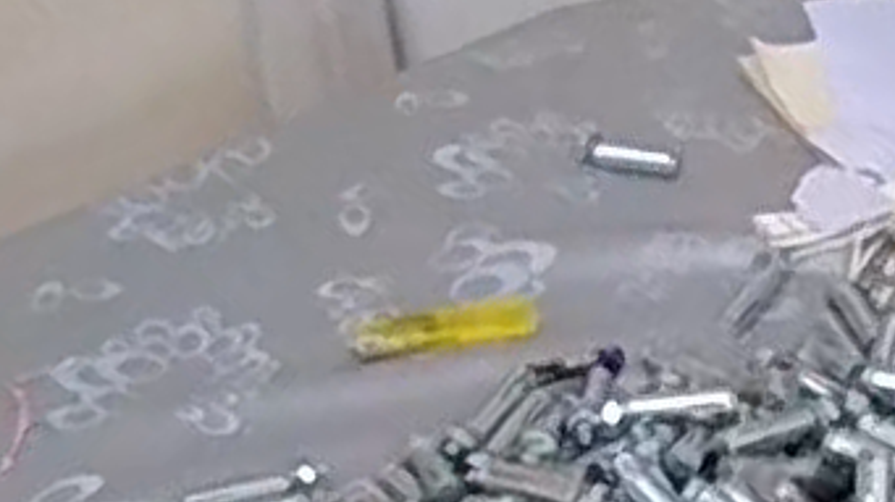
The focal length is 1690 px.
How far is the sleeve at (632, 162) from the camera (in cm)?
81.4
